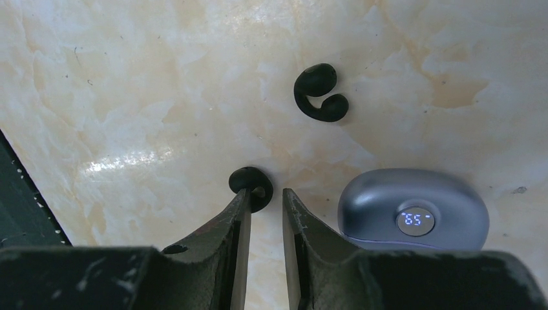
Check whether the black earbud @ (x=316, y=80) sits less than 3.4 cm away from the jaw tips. No
